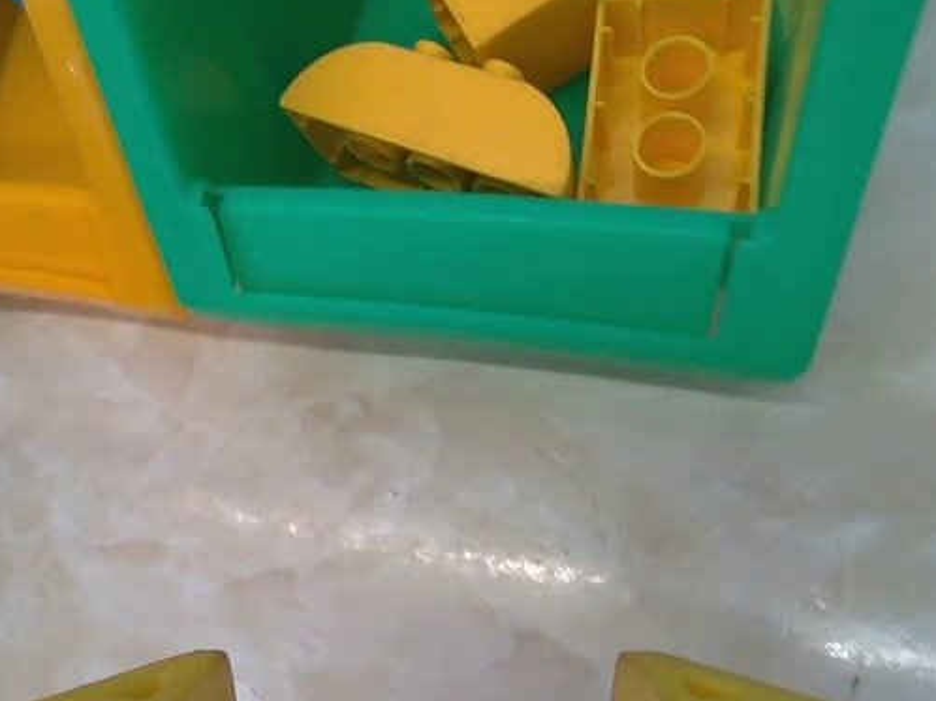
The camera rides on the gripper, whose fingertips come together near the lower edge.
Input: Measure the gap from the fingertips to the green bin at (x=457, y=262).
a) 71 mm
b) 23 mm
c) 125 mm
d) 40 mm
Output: a) 71 mm
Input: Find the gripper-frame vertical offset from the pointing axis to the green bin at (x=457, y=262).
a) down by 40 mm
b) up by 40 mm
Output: b) up by 40 mm
